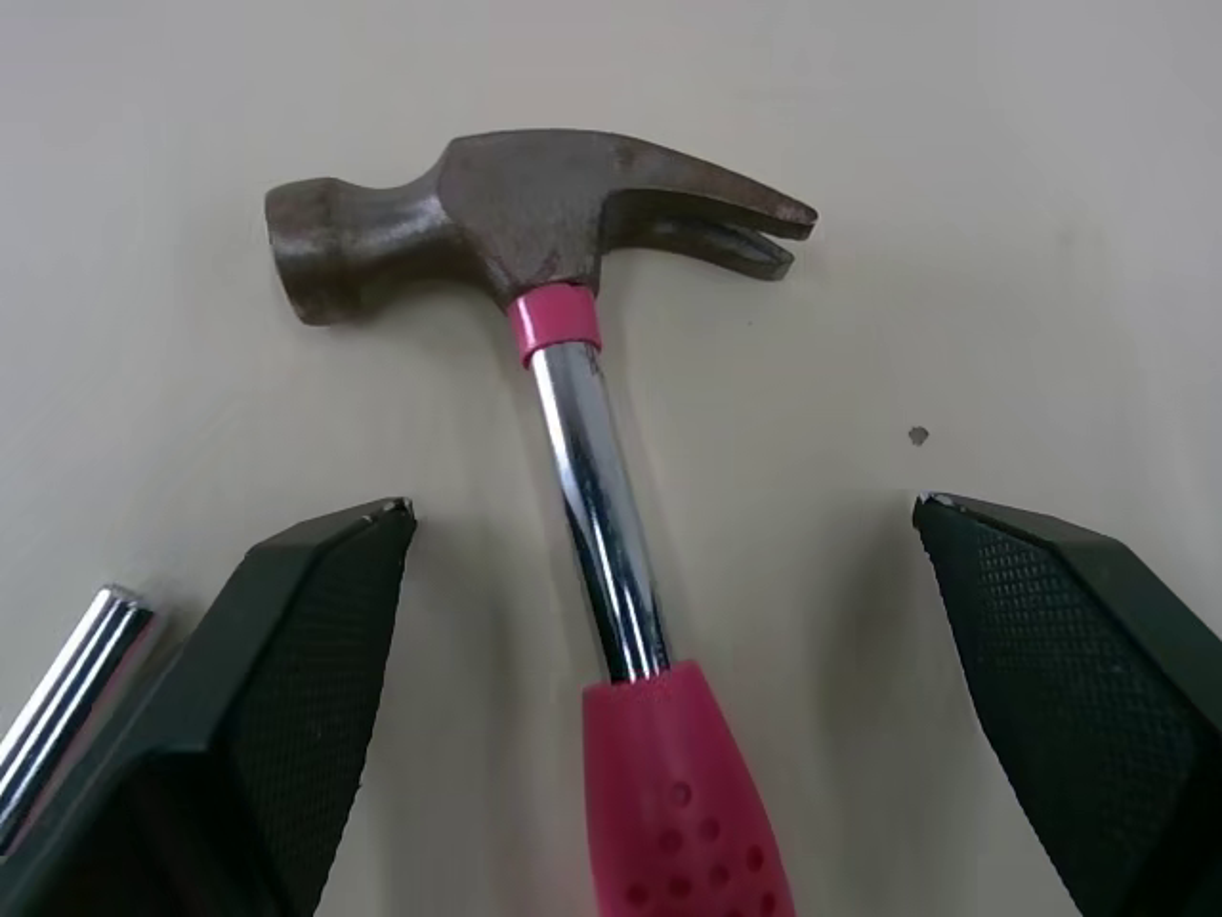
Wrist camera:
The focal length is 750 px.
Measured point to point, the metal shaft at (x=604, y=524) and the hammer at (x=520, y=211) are 5 cm apart.
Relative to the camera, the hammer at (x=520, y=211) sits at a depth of 11 cm.
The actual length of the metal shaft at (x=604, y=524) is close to 5 cm.
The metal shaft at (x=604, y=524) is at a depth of 10 cm.
